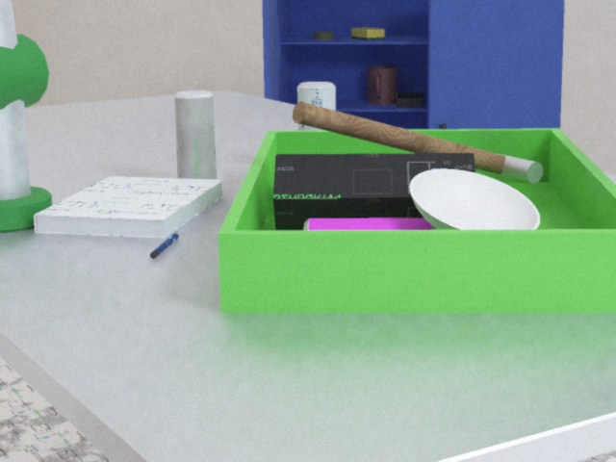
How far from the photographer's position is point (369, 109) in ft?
11.043

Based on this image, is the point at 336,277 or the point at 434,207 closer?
the point at 336,277

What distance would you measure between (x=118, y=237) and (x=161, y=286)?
0.722ft

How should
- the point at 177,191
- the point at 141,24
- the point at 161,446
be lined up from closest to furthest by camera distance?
the point at 161,446 → the point at 177,191 → the point at 141,24

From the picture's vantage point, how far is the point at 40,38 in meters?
5.079

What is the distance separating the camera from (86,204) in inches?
58.97

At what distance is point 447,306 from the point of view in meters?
1.124

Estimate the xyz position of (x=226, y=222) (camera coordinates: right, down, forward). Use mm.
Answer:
(-77, -8, 1160)

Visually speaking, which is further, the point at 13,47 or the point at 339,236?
the point at 13,47

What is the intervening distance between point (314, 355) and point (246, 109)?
1.482 m

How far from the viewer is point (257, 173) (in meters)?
1.396

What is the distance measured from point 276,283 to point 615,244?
1.010ft

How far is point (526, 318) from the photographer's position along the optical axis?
1.106 m

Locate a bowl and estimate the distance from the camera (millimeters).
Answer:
[471,202], 1286 millimeters

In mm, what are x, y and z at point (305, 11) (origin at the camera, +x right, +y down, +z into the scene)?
(-7, -630, 3519)

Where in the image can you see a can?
[195,135]

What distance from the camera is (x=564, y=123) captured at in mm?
4857

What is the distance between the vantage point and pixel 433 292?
44.15 inches

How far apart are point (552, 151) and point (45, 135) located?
0.948 metres
